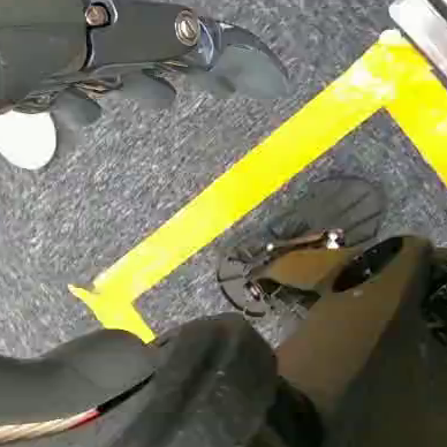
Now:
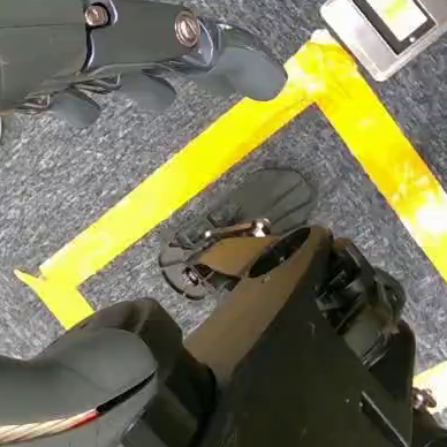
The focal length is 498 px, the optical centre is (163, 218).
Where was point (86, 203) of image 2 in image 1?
[141, 216]
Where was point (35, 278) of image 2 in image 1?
[88, 292]
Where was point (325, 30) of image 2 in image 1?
[394, 30]
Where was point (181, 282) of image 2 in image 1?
[241, 298]
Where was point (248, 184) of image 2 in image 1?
[311, 195]
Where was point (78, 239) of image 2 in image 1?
[133, 253]
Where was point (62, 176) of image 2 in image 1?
[117, 189]
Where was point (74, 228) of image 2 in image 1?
[128, 242]
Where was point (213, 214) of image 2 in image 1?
[275, 226]
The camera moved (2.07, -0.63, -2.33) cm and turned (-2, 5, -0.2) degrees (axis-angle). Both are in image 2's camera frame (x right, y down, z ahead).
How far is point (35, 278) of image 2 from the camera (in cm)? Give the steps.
Match in image 1: (88, 292)
Lens distortion: small
With the camera's turn undone = (88, 292) rotated by (2, -5, 0.2) degrees = (43, 275)
Parallax in x = 43 - 35 = 8 px, too small to triangulate
Depth by eye ≈ 81.4 cm
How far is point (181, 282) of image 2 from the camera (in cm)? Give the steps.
Match in image 1: (241, 298)
Lens distortion: small
With the camera's turn undone = (241, 298) rotated by (2, -5, 0.2) degrees = (196, 280)
Parallax in x = 196 - 181 = 15 px
Pixels from centre = 196 - 163 = 33 px
Depth = (focal length × move right - pixels from centre × move ahead) / parallax = (498 × 2.07 - 33 × (-2.33)) / 15 = (1030.86 - (-76.89)) / 15 = 1107.75 / 15 = 73.8 cm
